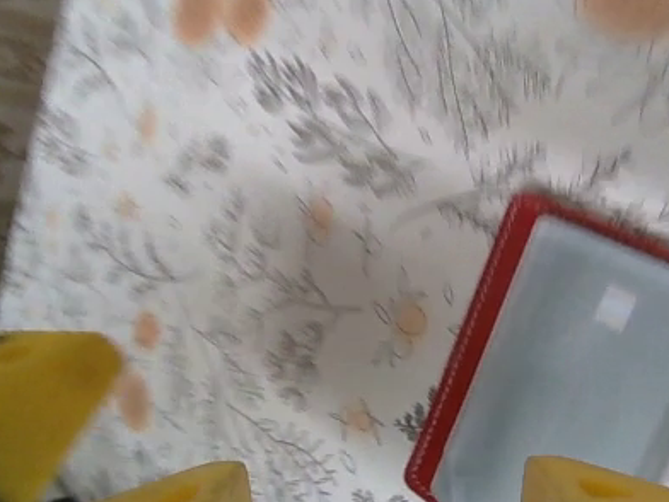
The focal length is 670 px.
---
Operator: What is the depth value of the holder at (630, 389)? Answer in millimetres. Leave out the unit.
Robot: 175
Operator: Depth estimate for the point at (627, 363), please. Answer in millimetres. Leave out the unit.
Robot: 176
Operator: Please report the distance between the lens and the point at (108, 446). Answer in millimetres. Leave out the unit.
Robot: 370
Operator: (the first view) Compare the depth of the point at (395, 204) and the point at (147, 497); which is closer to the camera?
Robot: point at (147, 497)
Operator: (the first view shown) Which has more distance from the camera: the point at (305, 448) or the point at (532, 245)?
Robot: point at (305, 448)
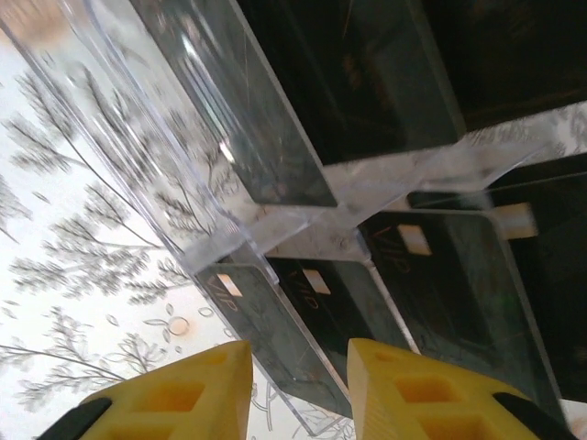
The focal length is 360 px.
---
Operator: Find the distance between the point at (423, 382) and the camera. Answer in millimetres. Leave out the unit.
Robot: 71
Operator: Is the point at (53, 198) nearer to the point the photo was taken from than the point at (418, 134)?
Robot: nope
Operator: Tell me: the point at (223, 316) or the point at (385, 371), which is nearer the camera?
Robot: point at (385, 371)
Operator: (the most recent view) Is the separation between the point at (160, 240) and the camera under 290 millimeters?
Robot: yep
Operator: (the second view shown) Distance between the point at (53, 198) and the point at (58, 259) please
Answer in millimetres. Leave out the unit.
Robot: 25
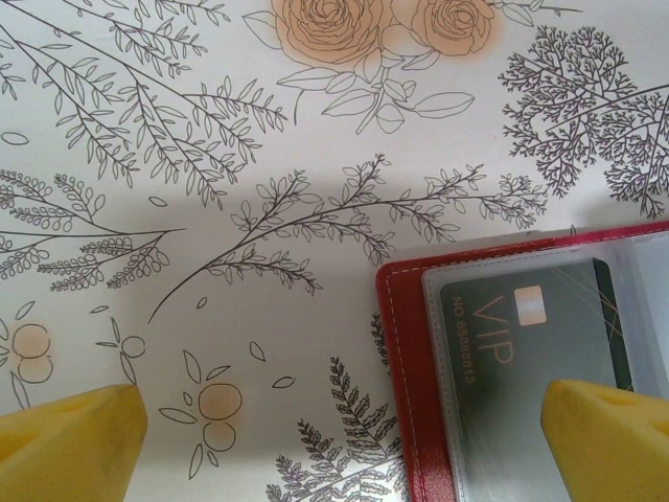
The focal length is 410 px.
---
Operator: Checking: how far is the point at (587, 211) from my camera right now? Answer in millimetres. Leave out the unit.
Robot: 134
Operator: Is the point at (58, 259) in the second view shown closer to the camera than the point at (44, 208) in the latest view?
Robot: nope
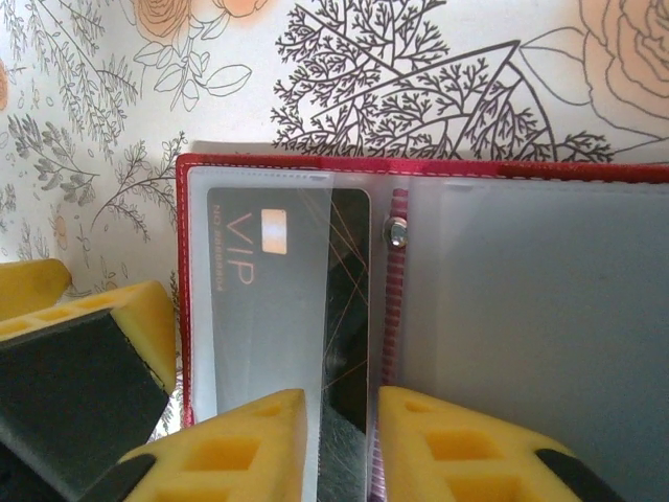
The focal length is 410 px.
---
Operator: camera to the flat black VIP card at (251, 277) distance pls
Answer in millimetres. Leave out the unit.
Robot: 122
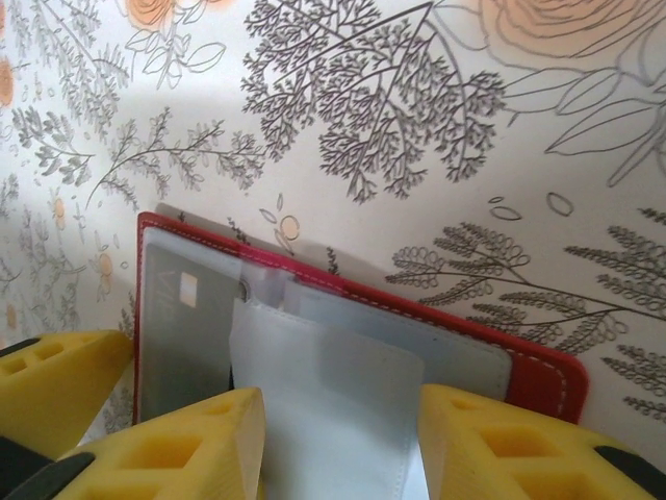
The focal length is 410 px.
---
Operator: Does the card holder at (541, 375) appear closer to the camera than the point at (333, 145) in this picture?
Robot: yep
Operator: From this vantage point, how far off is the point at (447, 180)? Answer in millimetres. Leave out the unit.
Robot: 92
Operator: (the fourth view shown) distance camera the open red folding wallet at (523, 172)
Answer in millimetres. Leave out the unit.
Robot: 76
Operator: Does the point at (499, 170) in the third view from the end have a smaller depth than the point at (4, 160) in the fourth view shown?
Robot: yep
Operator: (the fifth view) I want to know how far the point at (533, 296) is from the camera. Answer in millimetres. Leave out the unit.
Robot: 83
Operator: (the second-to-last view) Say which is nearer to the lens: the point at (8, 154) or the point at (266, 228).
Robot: point at (266, 228)
